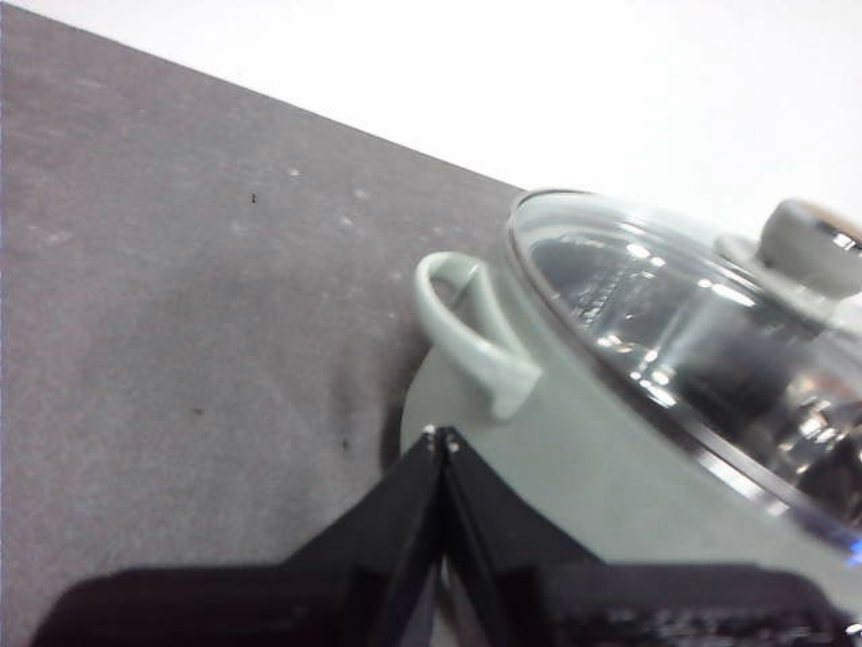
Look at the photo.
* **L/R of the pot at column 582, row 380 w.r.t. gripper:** Right
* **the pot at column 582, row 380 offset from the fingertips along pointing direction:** 6.1 centimetres
